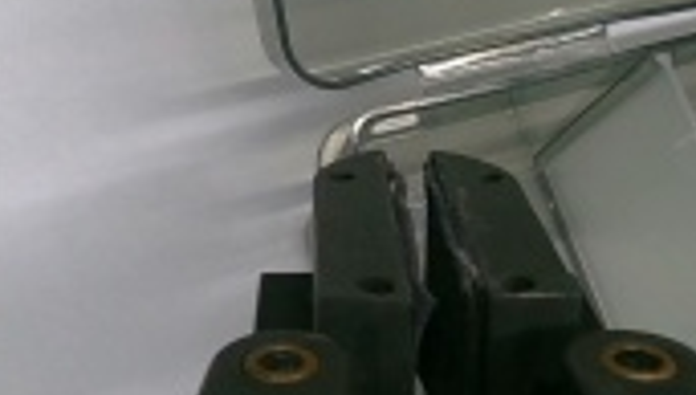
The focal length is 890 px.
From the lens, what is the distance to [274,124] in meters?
0.153

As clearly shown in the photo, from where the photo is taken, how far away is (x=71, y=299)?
135 mm

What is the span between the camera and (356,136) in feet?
0.484

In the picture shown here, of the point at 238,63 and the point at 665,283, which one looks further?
the point at 238,63

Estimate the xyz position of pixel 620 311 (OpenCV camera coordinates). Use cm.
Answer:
(4.5, 1.9, 14.7)

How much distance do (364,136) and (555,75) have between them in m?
0.033

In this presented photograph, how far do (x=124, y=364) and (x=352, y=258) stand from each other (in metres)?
0.059

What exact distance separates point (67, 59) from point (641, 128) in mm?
92

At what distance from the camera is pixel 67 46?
5.85 inches

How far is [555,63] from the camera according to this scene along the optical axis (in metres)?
0.130

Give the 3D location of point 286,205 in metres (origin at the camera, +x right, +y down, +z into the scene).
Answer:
(-0.010, 0.001, 0.149)

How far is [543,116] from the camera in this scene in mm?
152

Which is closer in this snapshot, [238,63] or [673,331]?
[673,331]

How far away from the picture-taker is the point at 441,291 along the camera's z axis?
0.094m

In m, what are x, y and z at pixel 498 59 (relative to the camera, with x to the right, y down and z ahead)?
(0.022, -0.020, 0.130)

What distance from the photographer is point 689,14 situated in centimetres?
13.3

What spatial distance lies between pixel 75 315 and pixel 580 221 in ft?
0.276

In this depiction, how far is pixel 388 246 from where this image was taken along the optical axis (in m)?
0.092

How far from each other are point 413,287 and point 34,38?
89 millimetres
